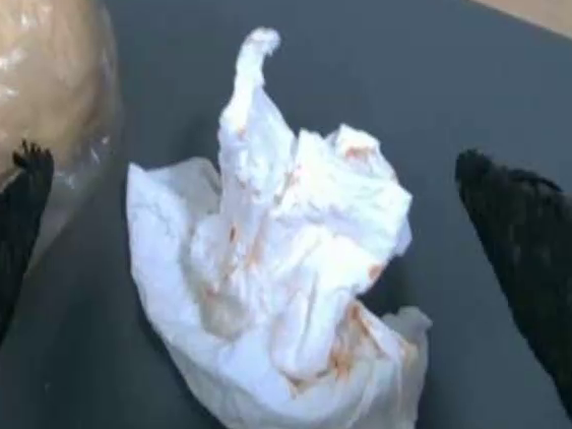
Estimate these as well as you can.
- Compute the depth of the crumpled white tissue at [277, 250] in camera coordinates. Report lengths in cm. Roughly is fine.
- 10 centimetres.
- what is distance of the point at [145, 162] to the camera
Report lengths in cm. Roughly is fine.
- 14 centimetres.
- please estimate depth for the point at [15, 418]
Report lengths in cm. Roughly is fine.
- 10 centimetres.
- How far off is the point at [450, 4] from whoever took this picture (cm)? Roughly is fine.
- 20 centimetres.
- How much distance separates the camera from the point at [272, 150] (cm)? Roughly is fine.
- 10 centimetres.
